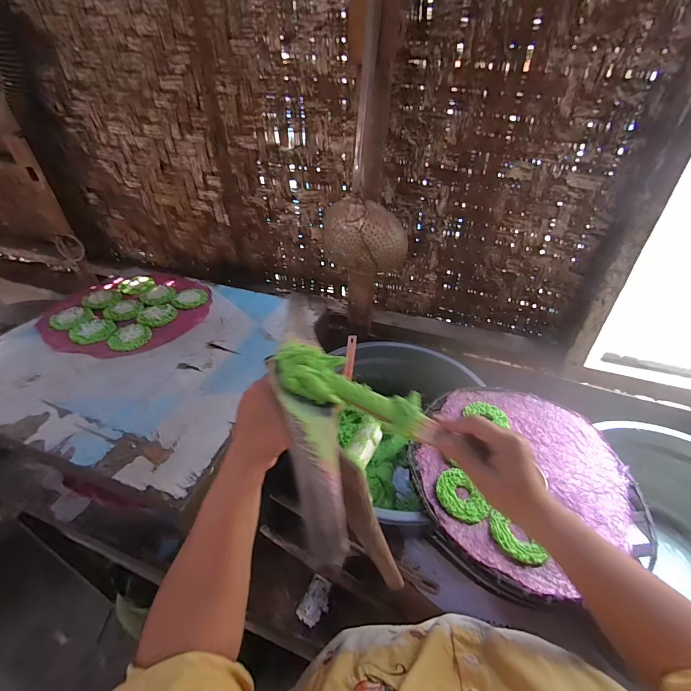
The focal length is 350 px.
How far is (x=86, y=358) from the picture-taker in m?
0.678

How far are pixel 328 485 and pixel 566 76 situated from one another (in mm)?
803

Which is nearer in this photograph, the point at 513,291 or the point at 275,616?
the point at 275,616

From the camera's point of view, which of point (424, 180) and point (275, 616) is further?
point (424, 180)

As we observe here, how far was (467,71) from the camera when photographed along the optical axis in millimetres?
670

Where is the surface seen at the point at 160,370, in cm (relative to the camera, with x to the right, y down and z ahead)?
(-34.6, 4.7, 65.9)

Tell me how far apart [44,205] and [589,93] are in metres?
1.454

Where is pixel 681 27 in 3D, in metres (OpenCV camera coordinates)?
(0.516, -0.488, 0.542)

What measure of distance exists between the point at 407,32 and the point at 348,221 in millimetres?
360

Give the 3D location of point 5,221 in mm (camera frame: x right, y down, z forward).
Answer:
(-1250, -456, 1298)

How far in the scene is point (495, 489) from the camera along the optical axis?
12.50 inches

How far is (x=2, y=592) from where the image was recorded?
1.195 meters

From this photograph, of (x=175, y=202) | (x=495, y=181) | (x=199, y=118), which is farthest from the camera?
(x=175, y=202)

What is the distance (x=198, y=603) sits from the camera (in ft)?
0.957

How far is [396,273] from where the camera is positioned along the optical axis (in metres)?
0.964

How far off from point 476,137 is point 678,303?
34.32 inches

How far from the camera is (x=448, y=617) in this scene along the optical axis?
1.125 feet

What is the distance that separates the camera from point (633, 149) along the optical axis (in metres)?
0.637

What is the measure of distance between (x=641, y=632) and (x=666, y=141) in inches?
28.64

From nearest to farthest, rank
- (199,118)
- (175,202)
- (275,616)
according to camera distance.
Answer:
(275,616) → (199,118) → (175,202)

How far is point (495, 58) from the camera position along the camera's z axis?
647 mm

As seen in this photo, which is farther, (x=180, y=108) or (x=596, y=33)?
(x=180, y=108)

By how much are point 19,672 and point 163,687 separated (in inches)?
51.98
